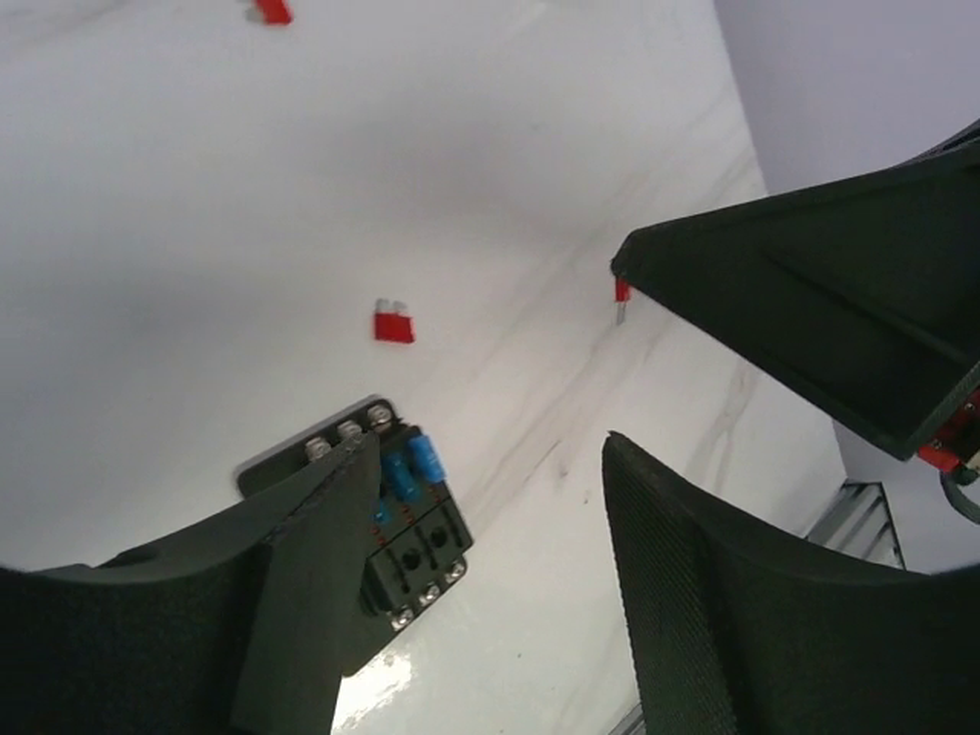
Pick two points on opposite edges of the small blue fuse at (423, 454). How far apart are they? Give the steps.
True span ≈ 1.8 cm
Endpoints: (416, 437), (436, 481)
Apparent span = √((436 − 416)² + (481 − 437)²) = 48 px
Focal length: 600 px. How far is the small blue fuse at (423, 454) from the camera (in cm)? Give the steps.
Depth = focal length × true span ÷ apparent span = 600 × 1.8 ÷ 48 = 22.5 cm
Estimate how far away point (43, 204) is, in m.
0.19
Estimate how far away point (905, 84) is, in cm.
52.9
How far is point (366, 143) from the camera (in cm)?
27.8
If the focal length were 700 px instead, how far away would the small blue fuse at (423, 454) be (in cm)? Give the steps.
Depth = focal length × true span ÷ apparent span = 700 × 1.8 ÷ 48 = 26.2 cm
